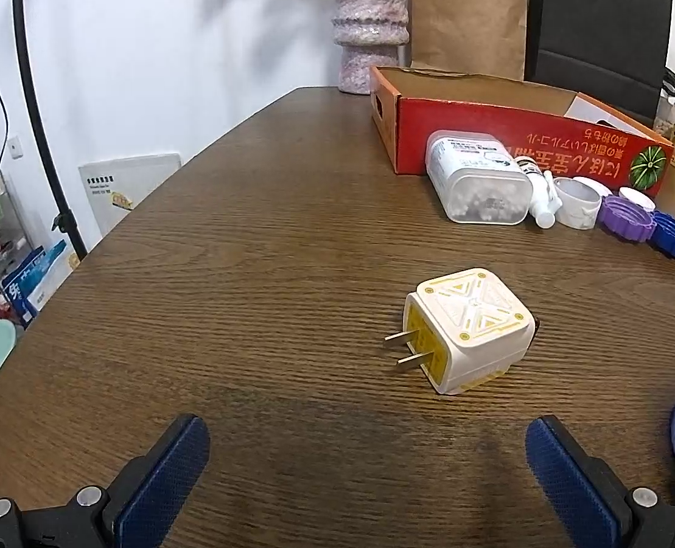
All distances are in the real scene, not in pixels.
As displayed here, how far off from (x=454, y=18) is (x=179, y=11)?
0.573m

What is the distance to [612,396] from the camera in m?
0.136

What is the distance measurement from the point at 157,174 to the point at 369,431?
96.0 cm

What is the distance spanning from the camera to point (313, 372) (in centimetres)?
16.1

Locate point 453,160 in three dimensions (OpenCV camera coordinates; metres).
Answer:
(0.078, -0.080, 0.242)

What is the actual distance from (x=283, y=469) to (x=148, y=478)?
6.6 centimetres

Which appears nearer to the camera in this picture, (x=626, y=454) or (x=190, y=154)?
(x=626, y=454)

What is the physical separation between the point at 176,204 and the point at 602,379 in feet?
1.069

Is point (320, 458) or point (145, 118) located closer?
point (320, 458)

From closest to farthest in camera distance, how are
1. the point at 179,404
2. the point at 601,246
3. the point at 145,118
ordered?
the point at 179,404
the point at 601,246
the point at 145,118

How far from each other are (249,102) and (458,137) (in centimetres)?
61.4

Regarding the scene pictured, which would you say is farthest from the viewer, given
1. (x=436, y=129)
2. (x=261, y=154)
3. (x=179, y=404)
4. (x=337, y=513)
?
(x=261, y=154)

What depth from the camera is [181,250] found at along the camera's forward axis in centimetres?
24.1

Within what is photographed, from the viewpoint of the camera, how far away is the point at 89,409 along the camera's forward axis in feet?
0.473

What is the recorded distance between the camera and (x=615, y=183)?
0.308 metres

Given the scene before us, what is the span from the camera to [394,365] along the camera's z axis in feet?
0.528

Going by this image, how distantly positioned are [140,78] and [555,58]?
0.881 meters

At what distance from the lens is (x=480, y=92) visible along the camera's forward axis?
0.459m

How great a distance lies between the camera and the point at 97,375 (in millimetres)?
160

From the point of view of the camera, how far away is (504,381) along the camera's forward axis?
0.151 meters

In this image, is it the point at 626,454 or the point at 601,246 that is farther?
the point at 601,246

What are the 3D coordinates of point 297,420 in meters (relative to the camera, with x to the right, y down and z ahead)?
(-0.017, 0.058, 0.142)

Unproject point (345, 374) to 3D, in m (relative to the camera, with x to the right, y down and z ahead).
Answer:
(0.003, 0.044, 0.159)
